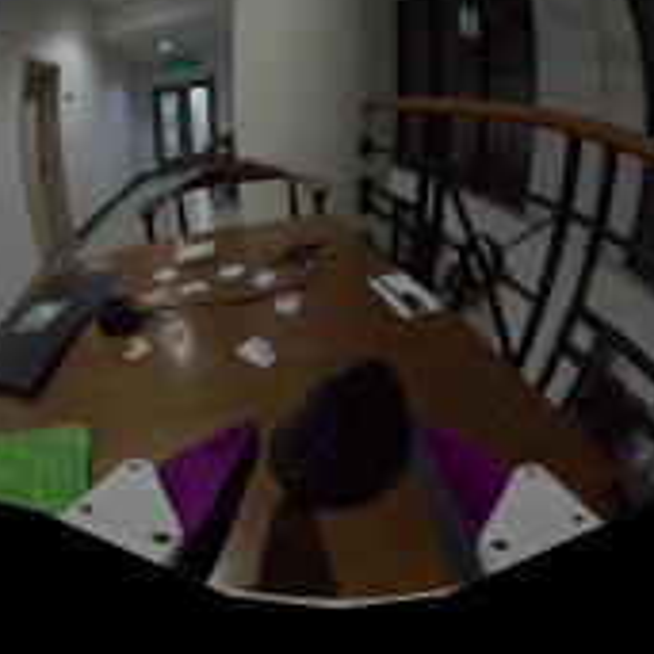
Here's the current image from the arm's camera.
* **distance to the spot at (502, 43) minus distance to the spot at (204, 323) (m):** 2.2
* **distance to the spot at (529, 143) minus distance to the spot at (304, 70) (m):** 1.7
* **distance to the spot at (147, 147) minus distance to the spot at (414, 70) (m):** 1.0
* **the spot at (414, 70) → the spot at (502, 43) length (m):** 1.9
